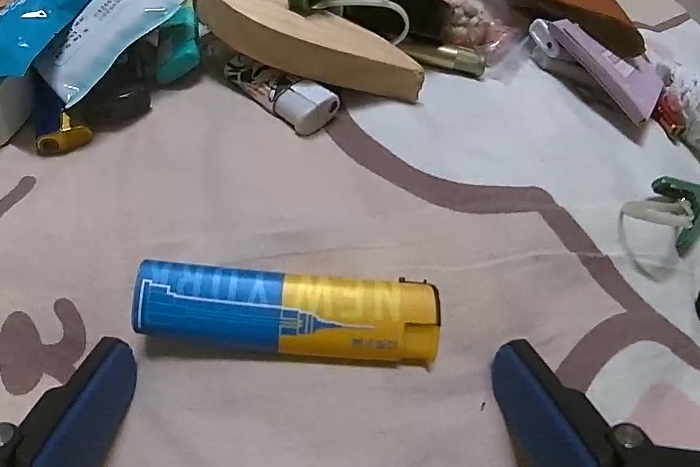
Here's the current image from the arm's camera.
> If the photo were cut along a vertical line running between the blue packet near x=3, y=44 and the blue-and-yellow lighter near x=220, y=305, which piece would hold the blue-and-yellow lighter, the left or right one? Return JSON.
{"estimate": "right"}
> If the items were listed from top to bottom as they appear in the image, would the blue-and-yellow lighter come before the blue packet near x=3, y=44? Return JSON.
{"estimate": "no"}
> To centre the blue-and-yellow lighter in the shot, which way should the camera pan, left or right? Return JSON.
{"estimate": "left"}
